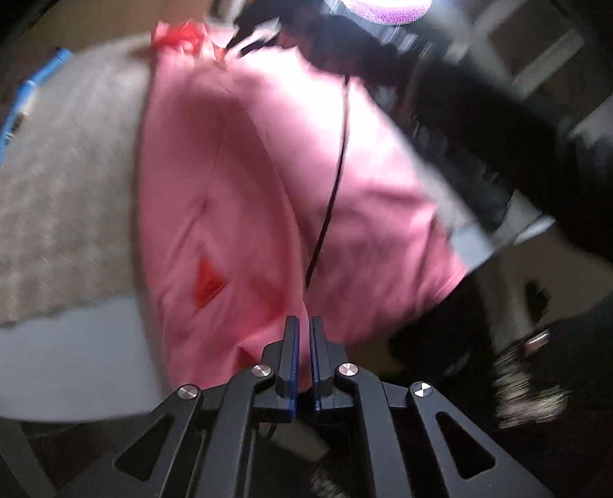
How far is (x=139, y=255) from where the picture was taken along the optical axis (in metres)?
0.152

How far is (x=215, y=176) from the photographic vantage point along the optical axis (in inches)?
7.33

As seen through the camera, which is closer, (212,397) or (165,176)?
(212,397)

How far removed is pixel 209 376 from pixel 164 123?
23.1cm

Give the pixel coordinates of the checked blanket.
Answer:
[67,184]

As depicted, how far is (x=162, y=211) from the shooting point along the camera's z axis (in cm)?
16.2

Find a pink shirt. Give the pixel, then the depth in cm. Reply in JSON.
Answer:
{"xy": [245, 184], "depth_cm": 19.0}

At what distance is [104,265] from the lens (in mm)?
134

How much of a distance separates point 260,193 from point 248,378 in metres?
0.151

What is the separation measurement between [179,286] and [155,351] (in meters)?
0.053

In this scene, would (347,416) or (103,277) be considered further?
(103,277)

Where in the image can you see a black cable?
[331, 200]

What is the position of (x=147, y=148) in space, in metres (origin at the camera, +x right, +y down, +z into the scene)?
(-0.149, -0.096, 0.173)

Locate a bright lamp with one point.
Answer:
(388, 3)

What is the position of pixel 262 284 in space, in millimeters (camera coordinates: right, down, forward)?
(-32, 26, 170)

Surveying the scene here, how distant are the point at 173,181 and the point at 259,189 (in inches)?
2.97

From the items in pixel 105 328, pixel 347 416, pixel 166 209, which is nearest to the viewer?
pixel 347 416

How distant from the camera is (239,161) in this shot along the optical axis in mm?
194

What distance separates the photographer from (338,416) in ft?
0.201

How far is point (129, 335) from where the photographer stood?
0.129m

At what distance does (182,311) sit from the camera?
144 millimetres
